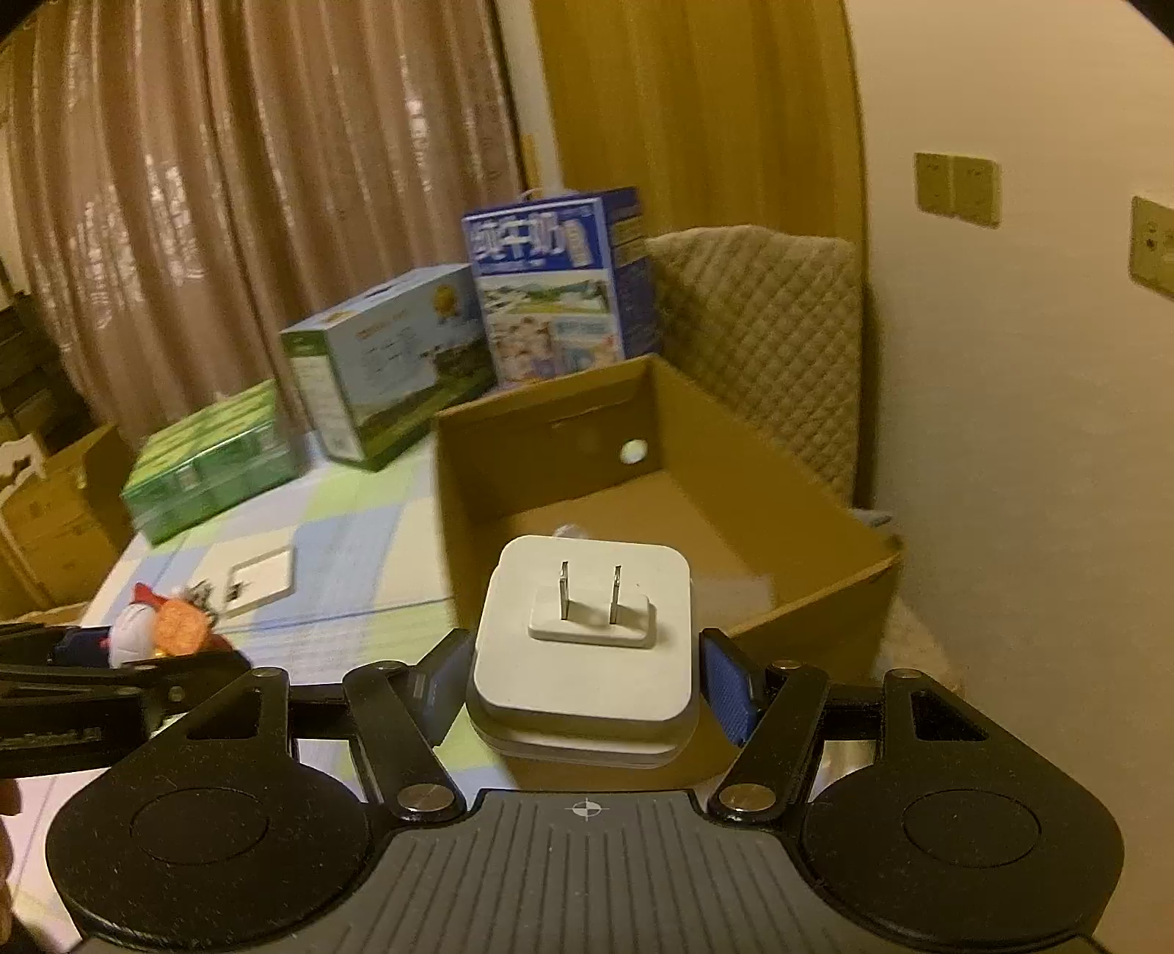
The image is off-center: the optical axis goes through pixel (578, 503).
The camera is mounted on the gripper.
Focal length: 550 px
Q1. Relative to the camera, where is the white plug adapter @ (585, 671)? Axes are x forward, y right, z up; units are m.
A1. (0.117, 0.000, -0.036)

